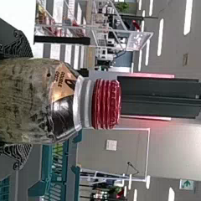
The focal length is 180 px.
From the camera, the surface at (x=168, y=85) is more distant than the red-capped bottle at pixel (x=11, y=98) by 4.6 ft.
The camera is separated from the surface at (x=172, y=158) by 7.5 ft.
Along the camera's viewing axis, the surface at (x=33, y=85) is 0.4 ft out.
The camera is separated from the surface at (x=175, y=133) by 7.4 ft.
